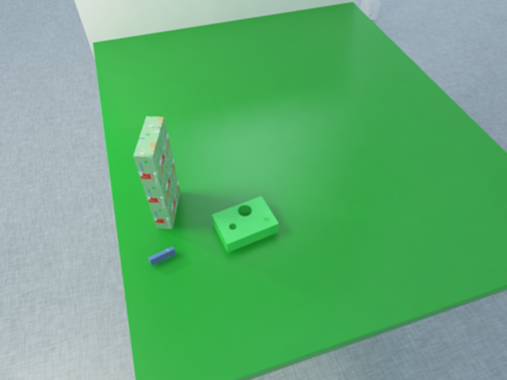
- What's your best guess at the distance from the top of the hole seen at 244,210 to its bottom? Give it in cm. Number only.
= 3
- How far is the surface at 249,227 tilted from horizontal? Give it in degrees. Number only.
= 0
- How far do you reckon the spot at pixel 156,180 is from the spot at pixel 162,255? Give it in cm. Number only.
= 15
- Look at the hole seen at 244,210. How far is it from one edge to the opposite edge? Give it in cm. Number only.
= 3
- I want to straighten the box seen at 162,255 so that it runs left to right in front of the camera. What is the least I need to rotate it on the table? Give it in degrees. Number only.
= 30
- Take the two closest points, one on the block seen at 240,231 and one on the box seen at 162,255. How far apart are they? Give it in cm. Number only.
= 9
